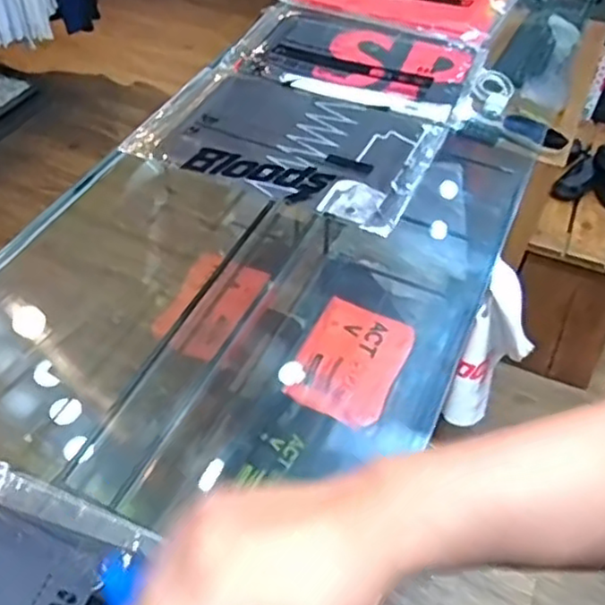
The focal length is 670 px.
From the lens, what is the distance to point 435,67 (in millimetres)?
827

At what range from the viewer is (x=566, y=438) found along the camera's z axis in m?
0.389

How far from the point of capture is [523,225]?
1.719 meters

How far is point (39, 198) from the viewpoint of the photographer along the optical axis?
239.3 centimetres

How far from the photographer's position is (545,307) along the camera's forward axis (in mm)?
1910

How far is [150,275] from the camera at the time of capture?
7.177ft

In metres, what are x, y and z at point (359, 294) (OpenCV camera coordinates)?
(0.136, -0.020, 1.645)

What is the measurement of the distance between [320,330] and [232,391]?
25.6cm

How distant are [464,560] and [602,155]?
1627 mm

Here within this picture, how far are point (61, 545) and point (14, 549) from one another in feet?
0.092

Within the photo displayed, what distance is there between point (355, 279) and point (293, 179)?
3.173 feet

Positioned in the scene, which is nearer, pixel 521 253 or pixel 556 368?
pixel 521 253

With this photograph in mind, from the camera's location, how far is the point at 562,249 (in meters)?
1.699

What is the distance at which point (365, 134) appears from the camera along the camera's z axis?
733mm

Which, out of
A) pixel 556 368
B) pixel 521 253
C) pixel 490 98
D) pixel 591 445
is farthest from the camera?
pixel 556 368

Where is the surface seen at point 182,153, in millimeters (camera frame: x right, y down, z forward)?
(-126, -157, 689)

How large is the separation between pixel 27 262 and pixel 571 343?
5.584 ft

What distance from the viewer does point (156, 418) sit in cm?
141.2

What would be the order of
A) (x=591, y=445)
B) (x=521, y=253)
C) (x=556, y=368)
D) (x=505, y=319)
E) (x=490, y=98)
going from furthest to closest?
(x=556, y=368), (x=521, y=253), (x=490, y=98), (x=505, y=319), (x=591, y=445)

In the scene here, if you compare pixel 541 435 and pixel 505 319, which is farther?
pixel 505 319

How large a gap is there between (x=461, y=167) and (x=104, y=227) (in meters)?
1.385

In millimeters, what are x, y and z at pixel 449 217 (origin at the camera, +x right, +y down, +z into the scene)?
(331, -193, 1542)

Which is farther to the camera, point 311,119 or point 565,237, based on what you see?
point 565,237
